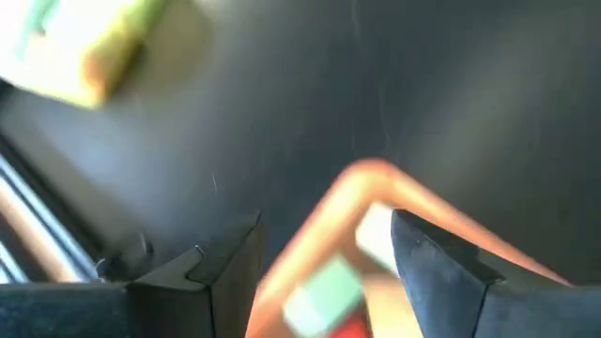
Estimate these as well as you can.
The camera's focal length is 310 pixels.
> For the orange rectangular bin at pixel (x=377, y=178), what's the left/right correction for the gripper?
right 4.0 centimetres
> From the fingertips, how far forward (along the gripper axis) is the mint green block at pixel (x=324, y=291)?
~7.2 centimetres
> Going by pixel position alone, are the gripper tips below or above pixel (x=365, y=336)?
above
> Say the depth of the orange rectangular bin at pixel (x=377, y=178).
~20.6 centimetres
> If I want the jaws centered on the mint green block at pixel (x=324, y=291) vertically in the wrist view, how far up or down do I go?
down 9.3 centimetres
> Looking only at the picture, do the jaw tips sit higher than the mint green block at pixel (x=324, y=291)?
yes
